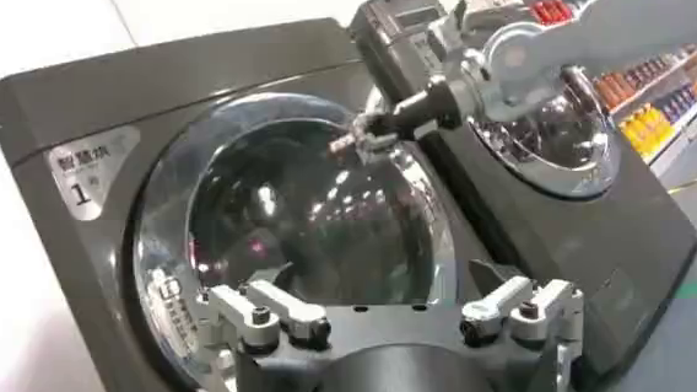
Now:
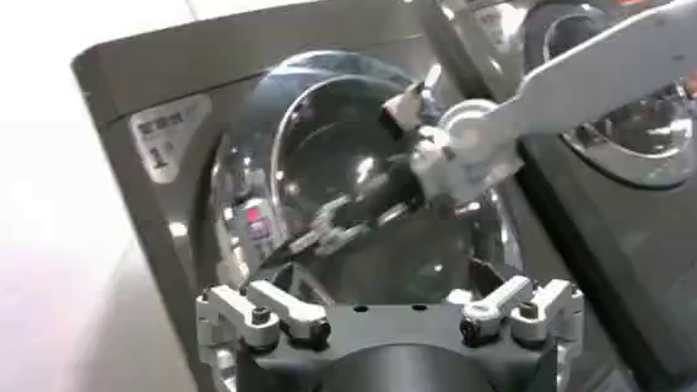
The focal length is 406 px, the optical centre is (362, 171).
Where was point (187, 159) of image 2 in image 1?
[113, 194]
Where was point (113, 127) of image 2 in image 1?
[29, 162]
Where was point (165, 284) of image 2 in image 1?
[89, 329]
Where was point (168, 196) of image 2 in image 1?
[93, 233]
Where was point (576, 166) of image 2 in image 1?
[511, 183]
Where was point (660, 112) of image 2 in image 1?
[584, 127]
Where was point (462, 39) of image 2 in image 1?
[398, 63]
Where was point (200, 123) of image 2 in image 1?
[128, 155]
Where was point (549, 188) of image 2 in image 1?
[485, 204]
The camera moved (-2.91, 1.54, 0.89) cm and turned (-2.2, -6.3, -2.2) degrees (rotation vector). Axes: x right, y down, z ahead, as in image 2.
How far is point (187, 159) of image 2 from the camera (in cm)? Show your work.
In image 1: (113, 194)
Lens distortion: small
With the camera's turn undone = (113, 194) rotated by (2.2, 6.3, 2.2) degrees = (171, 169)
Shift in x = 171 - 187 = -16 px
Pixels from centre = 171 - 362 = -191 px
Depth = (focal length * move right - pixels from centre * move ahead) / shift = (406 * (-2.91) - (-191) * 0.89) / (-16) = (-1181.46 - (-169.99)) / (-16) = -1011.47 / (-16) = 63.2 cm
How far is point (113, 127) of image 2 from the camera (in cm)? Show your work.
In image 1: (29, 162)
Lens distortion: small
With the camera's turn undone = (29, 162) rotated by (2.2, 6.3, 2.2) degrees = (98, 137)
Shift in x = 98 - 113 = -15 px
Pixels from centre = 98 - 362 = -264 px
Depth = (focal length * move right - pixels from centre * move ahead) / shift = (406 * (-2.91) - (-264) * 0.89) / (-15) = (-1181.46 - (-234.96)) / (-15) = -946.5 / (-15) = 63.1 cm
